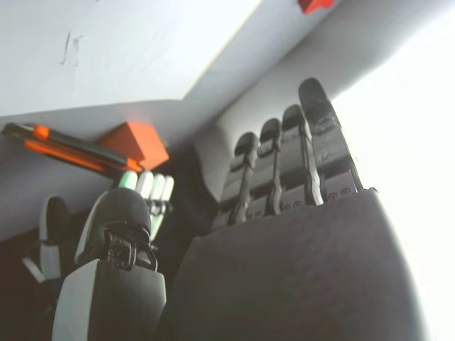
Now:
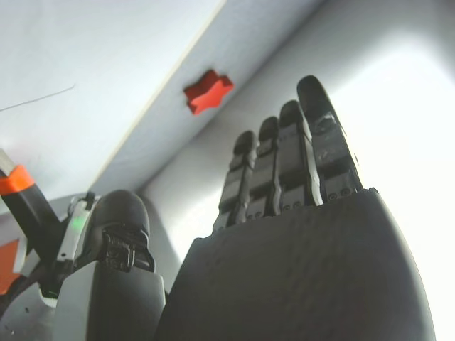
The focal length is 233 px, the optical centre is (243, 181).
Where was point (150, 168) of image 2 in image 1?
[233, 89]
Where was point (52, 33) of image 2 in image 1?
out of view
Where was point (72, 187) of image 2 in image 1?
[172, 91]
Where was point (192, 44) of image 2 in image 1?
out of view
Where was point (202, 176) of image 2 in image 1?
[285, 103]
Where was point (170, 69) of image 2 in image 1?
out of view
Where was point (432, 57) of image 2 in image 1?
out of view
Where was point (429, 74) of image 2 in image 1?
out of view
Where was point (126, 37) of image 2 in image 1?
out of view
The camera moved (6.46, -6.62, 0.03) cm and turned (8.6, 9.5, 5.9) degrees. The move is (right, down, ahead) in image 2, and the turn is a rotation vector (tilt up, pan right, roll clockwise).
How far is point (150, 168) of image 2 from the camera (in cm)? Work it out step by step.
In image 1: (233, 89)
Lens distortion: small
Without the rotation = (233, 89) rotated by (-8.6, -9.5, -5.9) degrees = (187, 129)
Disparity in y = 129 - 168 = -39 px
Pixels from centre = 129 - 181 = -52 px
Depth = (focal length * move down - pixels from centre * move ahead) / disparity = (233 * (-6.62) - (-52) * 0.03) / (-39) = (-1542.46 - (-1.56)) / (-39) = -1540.9 / (-39) = 39.5 cm
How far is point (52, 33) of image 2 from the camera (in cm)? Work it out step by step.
In image 1: out of view, so can't triangulate
Depth by eye ~ 11.6 cm
